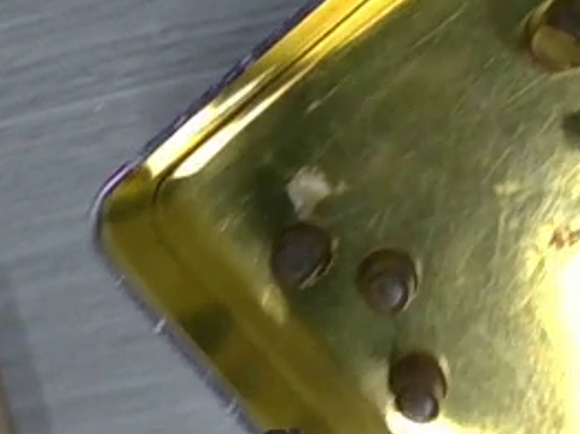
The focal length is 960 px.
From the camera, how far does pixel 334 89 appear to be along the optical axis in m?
0.240

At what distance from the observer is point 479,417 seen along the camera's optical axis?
24.3 cm

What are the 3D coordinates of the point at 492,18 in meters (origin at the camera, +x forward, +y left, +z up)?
(0.234, -0.050, 0.048)

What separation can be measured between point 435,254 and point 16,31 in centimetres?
11.7

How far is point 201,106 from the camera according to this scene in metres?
0.192

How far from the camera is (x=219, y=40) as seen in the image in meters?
0.245

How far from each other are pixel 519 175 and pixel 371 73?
44 millimetres

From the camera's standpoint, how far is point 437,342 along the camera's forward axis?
24.3 cm

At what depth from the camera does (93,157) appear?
252 millimetres

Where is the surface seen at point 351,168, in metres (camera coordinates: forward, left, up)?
(0.241, -0.016, 0.012)

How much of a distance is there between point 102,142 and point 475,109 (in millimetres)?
94

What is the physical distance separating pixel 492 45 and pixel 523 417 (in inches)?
3.74

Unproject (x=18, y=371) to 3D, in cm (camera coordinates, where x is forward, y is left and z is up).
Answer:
(26.0, 7.1, -4.2)

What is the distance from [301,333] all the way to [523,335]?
0.189 ft

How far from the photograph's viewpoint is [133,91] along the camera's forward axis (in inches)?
9.81

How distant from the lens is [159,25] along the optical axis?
0.809ft

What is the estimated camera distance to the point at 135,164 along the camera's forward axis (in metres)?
0.195

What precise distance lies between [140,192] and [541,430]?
11.9cm
